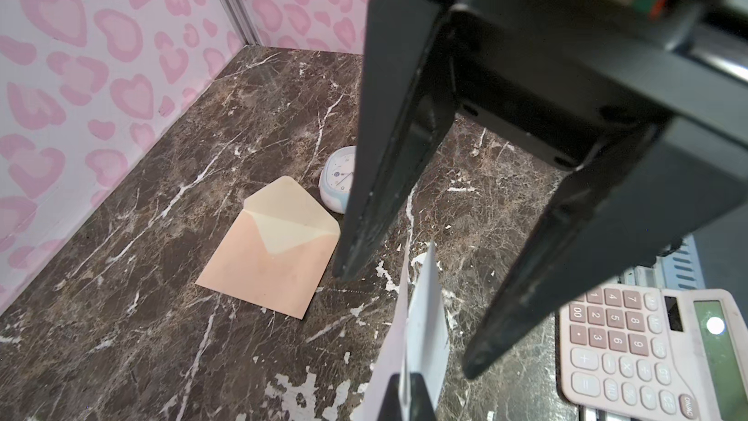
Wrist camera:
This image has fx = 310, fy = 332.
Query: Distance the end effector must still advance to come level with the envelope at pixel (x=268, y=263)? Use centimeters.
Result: About 27.6 cm.
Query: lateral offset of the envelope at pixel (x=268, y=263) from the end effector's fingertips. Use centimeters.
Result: 17.5 cm to the left.
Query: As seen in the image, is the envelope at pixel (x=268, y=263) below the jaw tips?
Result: No.
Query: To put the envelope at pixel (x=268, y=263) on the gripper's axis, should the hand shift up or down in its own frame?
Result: Down.
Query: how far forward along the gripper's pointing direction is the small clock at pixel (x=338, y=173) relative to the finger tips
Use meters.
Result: About 0.356 m.
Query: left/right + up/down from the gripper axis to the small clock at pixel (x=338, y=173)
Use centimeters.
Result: 8.9 cm to the left, 6.1 cm down.
